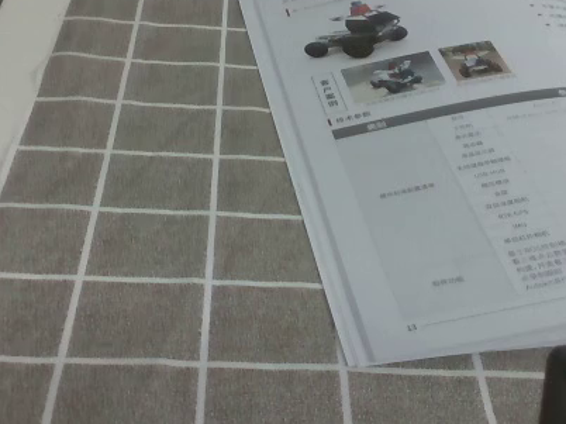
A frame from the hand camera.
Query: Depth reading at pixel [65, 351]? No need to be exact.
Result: around 303 millimetres
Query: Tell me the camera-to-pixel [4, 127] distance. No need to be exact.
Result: around 399 millimetres
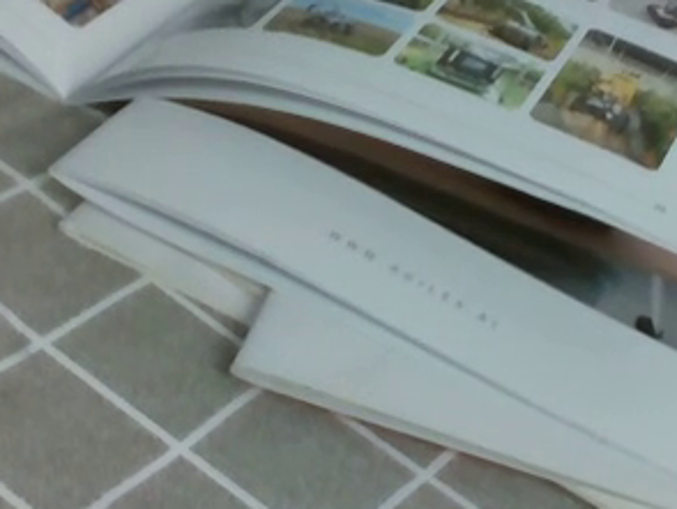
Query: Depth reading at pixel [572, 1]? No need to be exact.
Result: around 459 millimetres
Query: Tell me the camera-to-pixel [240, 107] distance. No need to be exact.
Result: around 432 millimetres
